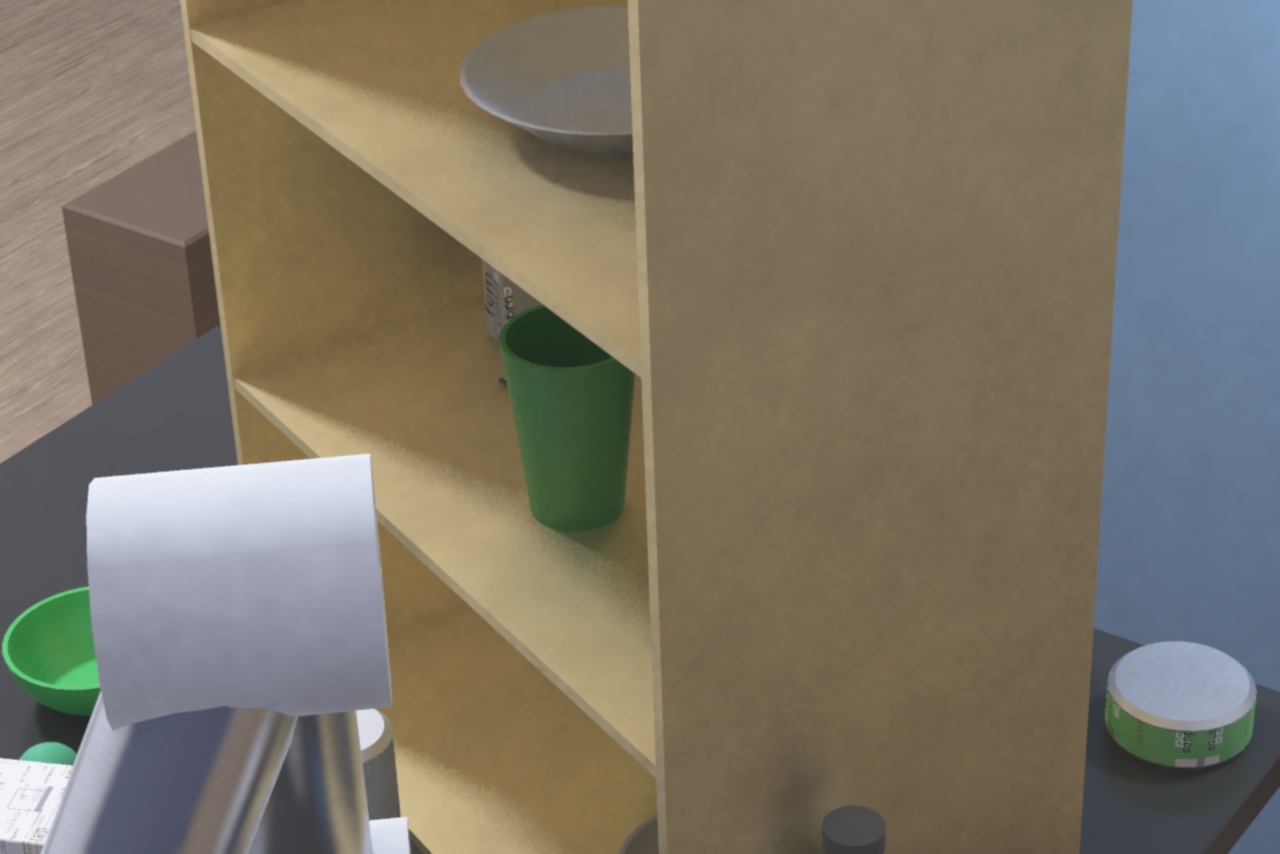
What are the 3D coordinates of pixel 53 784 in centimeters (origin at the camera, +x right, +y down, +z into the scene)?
(-31.2, 19.0, 152.9)

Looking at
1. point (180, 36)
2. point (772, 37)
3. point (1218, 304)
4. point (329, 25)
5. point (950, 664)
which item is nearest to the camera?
point (772, 37)

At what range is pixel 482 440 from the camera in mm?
1564

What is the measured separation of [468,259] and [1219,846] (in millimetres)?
546

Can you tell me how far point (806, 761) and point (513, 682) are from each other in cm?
40.1

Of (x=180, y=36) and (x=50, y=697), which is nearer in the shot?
(x=50, y=697)

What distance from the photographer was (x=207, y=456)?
1978 mm

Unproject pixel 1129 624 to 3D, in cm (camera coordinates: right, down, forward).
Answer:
(35.4, 14.3, 208.2)

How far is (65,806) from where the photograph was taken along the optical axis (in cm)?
122.6

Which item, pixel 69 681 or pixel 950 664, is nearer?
pixel 950 664

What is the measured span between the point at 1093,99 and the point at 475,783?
1.942 feet

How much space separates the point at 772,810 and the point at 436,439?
12.52 inches

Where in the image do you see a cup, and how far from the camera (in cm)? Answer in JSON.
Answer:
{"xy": [568, 420], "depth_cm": 144.1}

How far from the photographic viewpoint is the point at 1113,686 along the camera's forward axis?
1.668m

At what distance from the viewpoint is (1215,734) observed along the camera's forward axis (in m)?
1.639

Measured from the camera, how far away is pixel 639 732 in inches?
52.76

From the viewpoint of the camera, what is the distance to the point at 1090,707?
5.599 ft

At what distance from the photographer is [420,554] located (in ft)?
4.849
